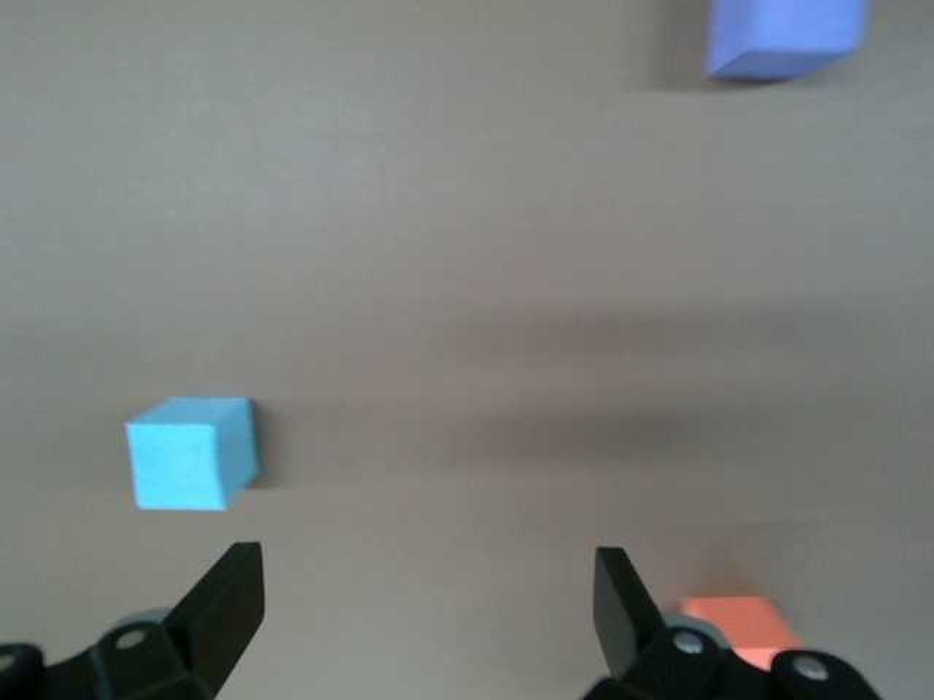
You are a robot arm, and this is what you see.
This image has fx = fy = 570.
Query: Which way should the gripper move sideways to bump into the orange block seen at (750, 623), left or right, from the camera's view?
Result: Right
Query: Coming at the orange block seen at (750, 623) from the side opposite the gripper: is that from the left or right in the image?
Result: Right
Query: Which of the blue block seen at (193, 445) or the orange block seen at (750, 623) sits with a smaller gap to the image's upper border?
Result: The blue block
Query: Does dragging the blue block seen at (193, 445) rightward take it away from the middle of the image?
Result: No
